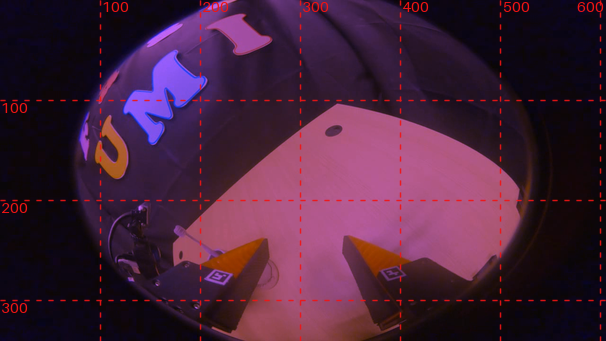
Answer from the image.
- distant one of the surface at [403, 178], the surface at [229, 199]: surface at [229, 199]
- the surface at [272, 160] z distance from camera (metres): 0.493
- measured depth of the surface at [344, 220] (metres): 0.244
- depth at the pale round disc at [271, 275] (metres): 0.223
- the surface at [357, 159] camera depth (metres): 0.316
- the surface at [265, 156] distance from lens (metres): 0.578
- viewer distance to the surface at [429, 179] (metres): 0.199
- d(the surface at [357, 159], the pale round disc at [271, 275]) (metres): 0.326
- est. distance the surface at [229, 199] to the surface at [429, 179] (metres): 0.556
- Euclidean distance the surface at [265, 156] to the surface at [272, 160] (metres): 0.100
